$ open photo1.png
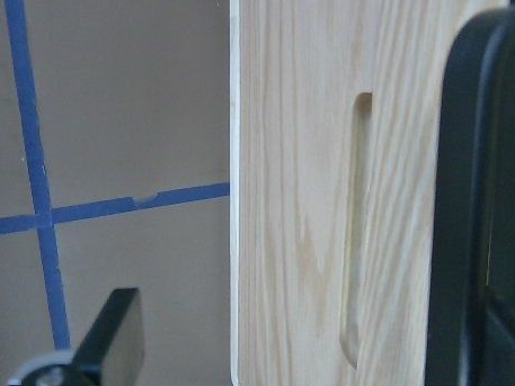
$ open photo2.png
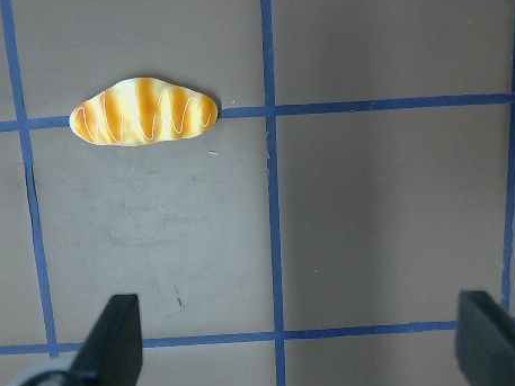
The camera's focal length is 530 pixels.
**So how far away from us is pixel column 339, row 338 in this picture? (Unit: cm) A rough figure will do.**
I'd estimate 57 cm.

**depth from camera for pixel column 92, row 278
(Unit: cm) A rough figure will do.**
Estimated at 55 cm.

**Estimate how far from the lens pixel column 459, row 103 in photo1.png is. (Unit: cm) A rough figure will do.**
Estimated at 13 cm.

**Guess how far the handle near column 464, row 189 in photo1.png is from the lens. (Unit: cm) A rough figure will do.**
Roughly 13 cm from the viewpoint.

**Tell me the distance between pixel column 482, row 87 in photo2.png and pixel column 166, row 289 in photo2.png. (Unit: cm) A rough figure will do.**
I get 37 cm.

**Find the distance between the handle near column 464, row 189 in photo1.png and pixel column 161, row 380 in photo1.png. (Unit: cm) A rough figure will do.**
Roughly 31 cm in a straight line.

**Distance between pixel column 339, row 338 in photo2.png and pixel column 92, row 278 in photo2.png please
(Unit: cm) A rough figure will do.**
Estimated: 27 cm.

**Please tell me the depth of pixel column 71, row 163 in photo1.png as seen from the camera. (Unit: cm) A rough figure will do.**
About 32 cm from the camera.

